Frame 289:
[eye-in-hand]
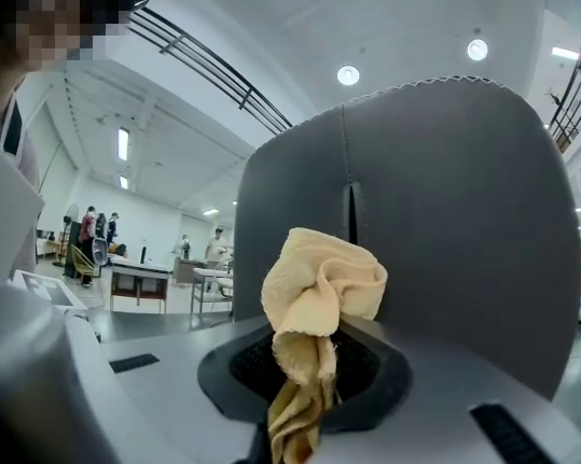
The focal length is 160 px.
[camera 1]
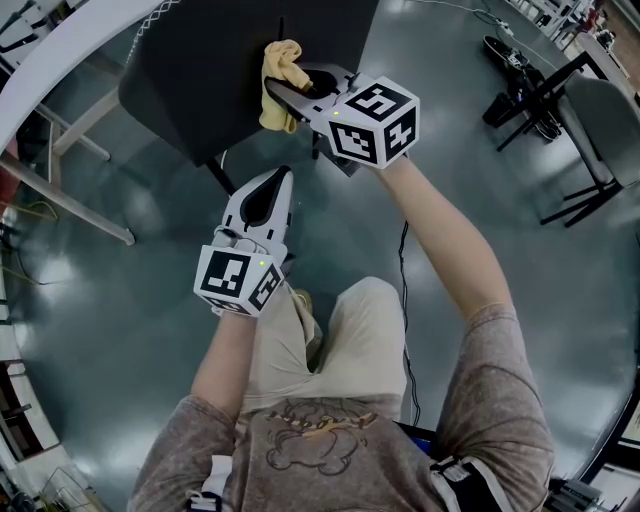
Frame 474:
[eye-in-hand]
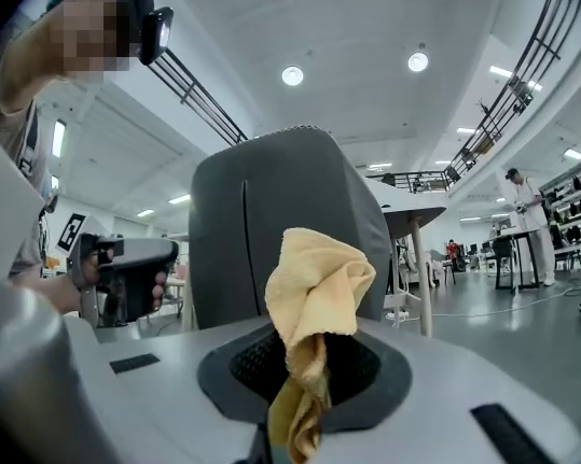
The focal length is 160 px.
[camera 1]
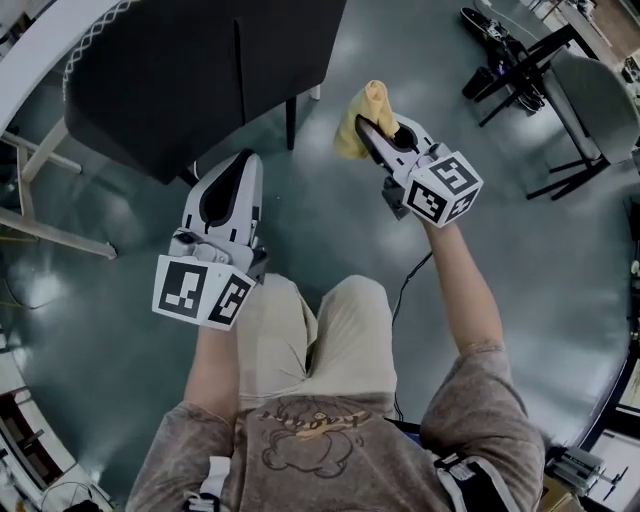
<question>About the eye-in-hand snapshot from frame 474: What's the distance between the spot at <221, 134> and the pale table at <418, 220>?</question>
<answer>12.9 ft.</answer>
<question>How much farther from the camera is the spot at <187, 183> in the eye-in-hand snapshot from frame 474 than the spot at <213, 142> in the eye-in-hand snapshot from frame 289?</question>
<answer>3.2 ft.</answer>
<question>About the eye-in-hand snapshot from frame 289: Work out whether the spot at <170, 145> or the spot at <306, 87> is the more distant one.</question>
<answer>The spot at <306, 87>.</answer>
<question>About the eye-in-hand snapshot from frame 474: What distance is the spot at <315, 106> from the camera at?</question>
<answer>15.9 ft.</answer>
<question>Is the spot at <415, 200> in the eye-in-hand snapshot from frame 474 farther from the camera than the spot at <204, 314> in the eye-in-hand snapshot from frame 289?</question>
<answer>Yes.</answer>
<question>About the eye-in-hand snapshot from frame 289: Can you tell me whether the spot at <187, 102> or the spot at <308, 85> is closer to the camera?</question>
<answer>The spot at <187, 102>.</answer>
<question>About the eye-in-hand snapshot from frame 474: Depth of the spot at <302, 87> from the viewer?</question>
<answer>13.7 ft.</answer>
